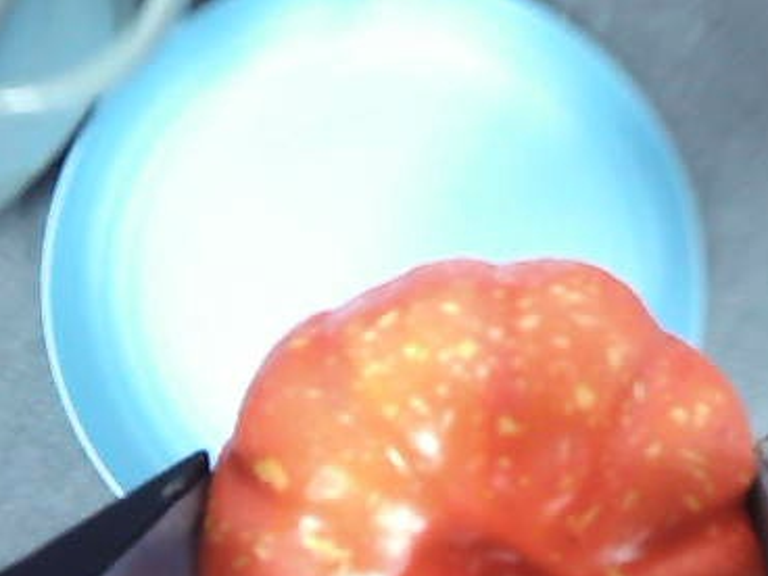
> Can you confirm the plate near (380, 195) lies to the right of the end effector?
no
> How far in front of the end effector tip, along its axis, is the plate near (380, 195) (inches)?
7.3
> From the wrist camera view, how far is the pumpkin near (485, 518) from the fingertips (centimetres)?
2.9
